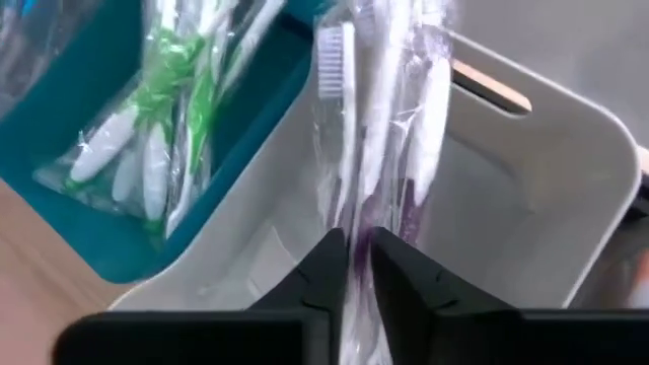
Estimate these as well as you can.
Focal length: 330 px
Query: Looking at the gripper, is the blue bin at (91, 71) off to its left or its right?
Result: Left.
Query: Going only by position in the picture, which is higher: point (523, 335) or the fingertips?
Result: The fingertips.
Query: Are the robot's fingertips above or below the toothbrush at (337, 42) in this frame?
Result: Below.
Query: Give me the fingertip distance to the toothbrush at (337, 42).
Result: 7.5cm.
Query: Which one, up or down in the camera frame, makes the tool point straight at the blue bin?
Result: Up.
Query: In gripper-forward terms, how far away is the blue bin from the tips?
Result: 11.1cm.
